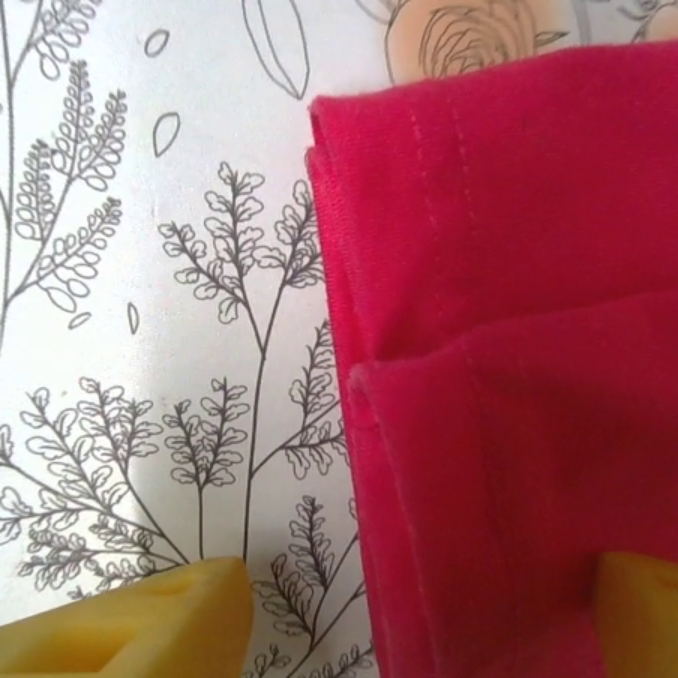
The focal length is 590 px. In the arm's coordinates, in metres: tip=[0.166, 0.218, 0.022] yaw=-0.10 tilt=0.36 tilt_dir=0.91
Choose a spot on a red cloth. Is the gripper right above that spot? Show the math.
Red cloth: pixel (609, 258)
Going straight down, the gripper lands at: (422, 582)
Error right in the image ≈ 0.032 m
Error up in the image ≈ 0.050 m
Image right, in the arm's axes = (cos(yaw), sin(yaw)) = (cos(-0.10), sin(-0.10)) = (0.995, -0.100)
Image up, in the arm's axes = (-sin(yaw), cos(yaw)) = (0.100, 0.995)
Move = error right * image right + error up * image up = 0.032 * (0.995, -0.100) + 0.050 * (0.100, 0.995) = (0.037, 0.047) m
Goal = tip + move = (0.166, 0.218) + (0.037, 0.047) = (0.203, 0.265) m
Length of the move = sqrt(0.037^2 + 0.047^2) = 0.060 m
Lined up (within 0.02 m)? 0.060 >= 0.02, so no
